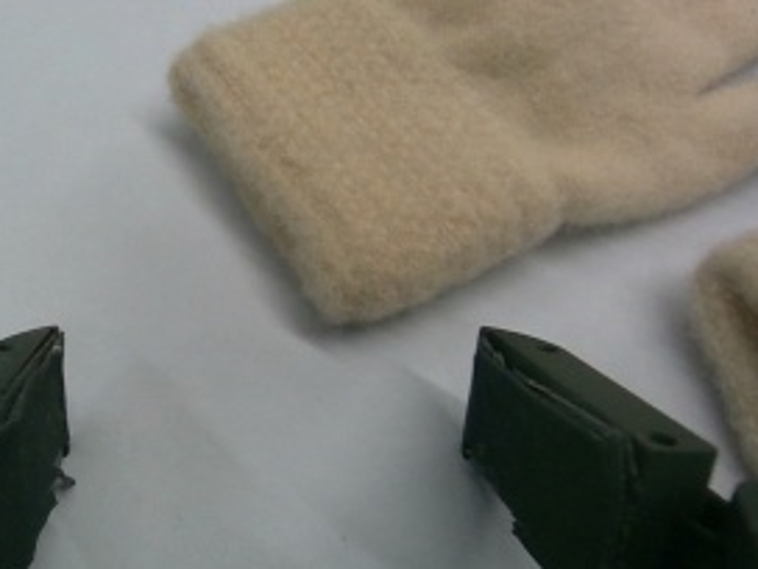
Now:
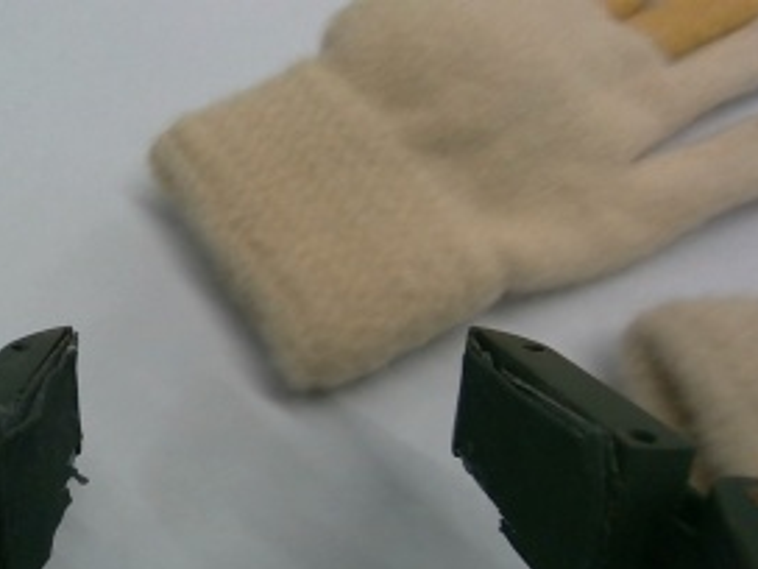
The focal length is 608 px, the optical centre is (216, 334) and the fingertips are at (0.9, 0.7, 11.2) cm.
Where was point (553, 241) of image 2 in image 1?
[616, 170]
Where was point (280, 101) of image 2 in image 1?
[315, 15]
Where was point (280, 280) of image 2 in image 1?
[316, 200]
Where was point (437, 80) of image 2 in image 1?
out of view
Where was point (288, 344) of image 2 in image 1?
[325, 268]
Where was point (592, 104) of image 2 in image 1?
[656, 28]
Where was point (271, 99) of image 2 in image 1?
[306, 13]
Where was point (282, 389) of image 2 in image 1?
[315, 321]
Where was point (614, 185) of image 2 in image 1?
[681, 116]
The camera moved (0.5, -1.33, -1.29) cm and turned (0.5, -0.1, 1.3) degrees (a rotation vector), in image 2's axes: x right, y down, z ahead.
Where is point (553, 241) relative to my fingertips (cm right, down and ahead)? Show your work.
In image 1: (616, 170)
Lens distortion: small
With the camera's turn undone = (616, 170) rotated by (-0.5, 0.1, -1.3) degrees = (613, 166)
Disparity in y = 166 - 241 = -75 px
Pixels from centre = 166 - 334 = -168 px
Depth = (focal length × move down - pixels from centre × move ahead) / disparity = (608 × (-1.33) - (-168) × (-1.29)) / (-75) = (-808.64 - 216.72) / (-75) = -1025.36 / (-75) = 13.7 cm
Right of the camera = (x - centre x) × depth / focal length = (553 - 216) × 13.7 / 608 = 7.6 cm
Down from the camera = (y - centre y) × depth / focal length = (241 - 334) × 13.7 / 608 = -2.1 cm
From the fingertips = (right, down, depth) - fingertips = (7.6, -2.1, 13.7) - (0.9, 0.7, 11.2) = (6.7, -2.8, 2.5) cm
Would the fingertips close on that exact spot? no
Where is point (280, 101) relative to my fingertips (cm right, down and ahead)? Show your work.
In image 1: (315, 15)
Lens distortion: small
With the camera's turn undone = (315, 15) rotated by (-0.5, 0.1, -1.3) degrees = (308, 19)
Disparity in y = 19 - 101 = -82 px
Pixels from centre = 19 - 334 = -315 px
Depth = (focal length × move down - pixels from centre × move ahead) / disparity = (608 × (-1.33) - (-315) × (-1.29)) / (-82) = (-808.64 - 406.35) / (-82) = -1214.99 / (-82) = 14.8 cm
Right of the camera = (x - centre x) × depth / focal length = (280 - 216) × 14.8 / 608 = 1.6 cm
Down from the camera = (y - centre y) × depth / focal length = (101 - 334) × 14.8 / 608 = -5.7 cm
From the fingertips = (right, down, depth) - fingertips = (1.6, -5.7, 14.8) - (0.9, 0.7, 11.2) = (0.7, -6.4, 3.6) cm
Would the fingertips close on that exact spot? no
